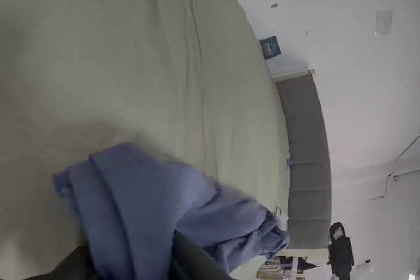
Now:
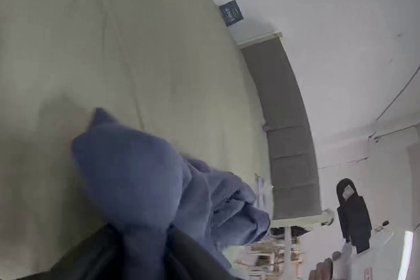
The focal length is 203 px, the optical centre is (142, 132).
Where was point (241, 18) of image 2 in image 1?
[278, 52]
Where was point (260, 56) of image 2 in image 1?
[293, 91]
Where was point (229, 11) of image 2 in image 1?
[268, 45]
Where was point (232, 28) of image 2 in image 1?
[270, 61]
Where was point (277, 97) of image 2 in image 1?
[304, 133]
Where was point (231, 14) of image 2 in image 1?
[270, 49]
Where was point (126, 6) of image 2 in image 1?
[211, 70]
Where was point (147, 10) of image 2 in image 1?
[221, 69]
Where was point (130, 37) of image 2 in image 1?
[214, 100]
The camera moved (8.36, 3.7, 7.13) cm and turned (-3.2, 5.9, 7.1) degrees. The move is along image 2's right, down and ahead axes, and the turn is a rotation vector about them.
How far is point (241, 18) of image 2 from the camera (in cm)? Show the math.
Match in image 1: (278, 52)
Lens distortion: too large to triangulate
Estimated depth ≈ 108.1 cm
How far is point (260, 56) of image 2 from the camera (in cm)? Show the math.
Match in image 1: (293, 91)
Lens distortion: too large to triangulate
Estimated depth ≈ 113.3 cm
